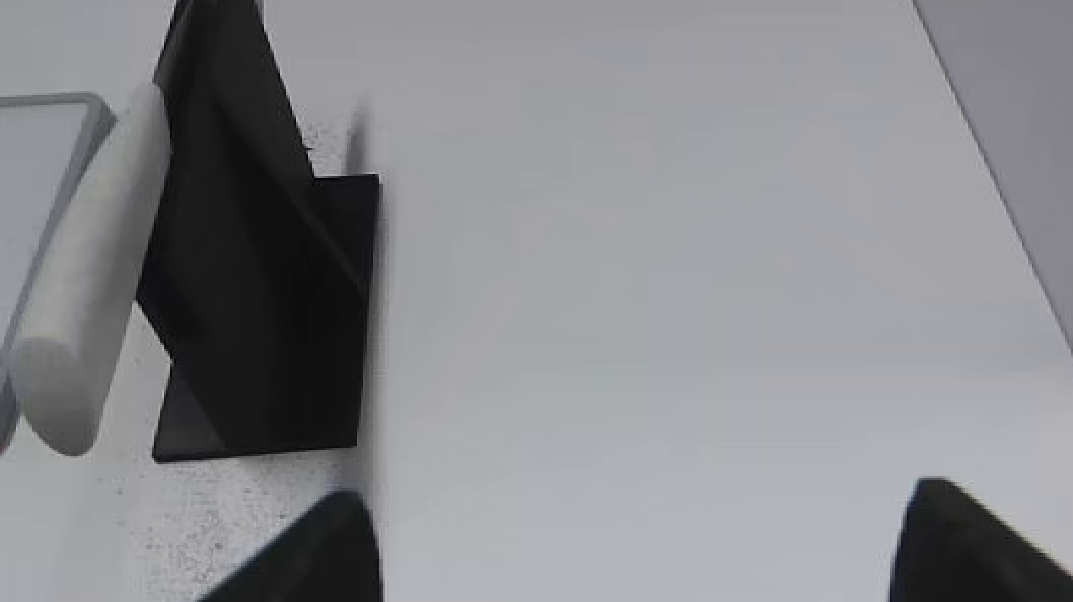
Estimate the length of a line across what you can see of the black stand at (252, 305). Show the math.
Actual span ~ 16.8 cm
Opposite edges: (240, 455), (274, 64)
Span in pixels = sqrt((274 - 240)**2 + (455 - 64)**2) = 392 px
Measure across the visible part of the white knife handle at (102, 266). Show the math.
Actual span ~ 2.5 cm
Opposite edges: (46, 251), (138, 277)
Span in pixels = sqrt((138 - 46)**2 + (277 - 251)**2) = 96 px
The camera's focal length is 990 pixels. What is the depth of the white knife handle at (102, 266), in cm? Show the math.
Distance from the camera = focal length * actual span / span in pixels = 990 * 2.5 / 96 = 25.8 cm
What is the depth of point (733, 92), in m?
0.536
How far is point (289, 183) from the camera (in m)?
0.400
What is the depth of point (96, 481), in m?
0.392
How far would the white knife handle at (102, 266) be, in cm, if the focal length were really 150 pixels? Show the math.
Distance from the camera = focal length * actual span / span in pixels = 150 * 2.5 / 96 = 3.9 cm
